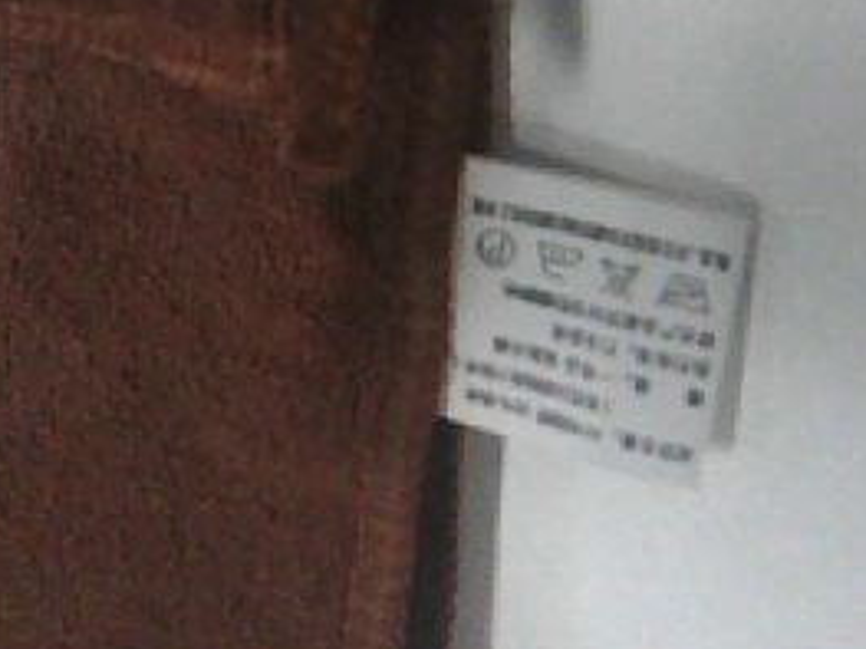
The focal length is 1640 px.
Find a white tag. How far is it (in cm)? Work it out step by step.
Position in the image: (597, 311)
Edge pixels: (453, 287), (744, 342)
Apparent span = √((744 - 453)² + (342 - 287)²) = 296 px
True span ≈ 2.5 cm
Depth = focal length · true span / apparent span = 1640 · 2.5 / 296 = 13.9 cm
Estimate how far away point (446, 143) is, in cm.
13.7
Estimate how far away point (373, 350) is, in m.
0.14
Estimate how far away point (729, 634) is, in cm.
13.6
